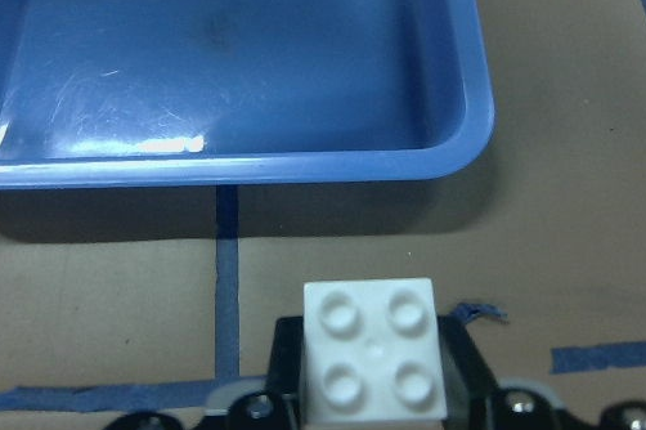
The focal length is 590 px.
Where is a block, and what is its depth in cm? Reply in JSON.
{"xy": [369, 331], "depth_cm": 14.0}
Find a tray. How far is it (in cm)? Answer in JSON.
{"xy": [304, 48], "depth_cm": 32.3}
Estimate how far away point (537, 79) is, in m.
0.317
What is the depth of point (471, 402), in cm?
11.2
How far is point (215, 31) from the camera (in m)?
0.328
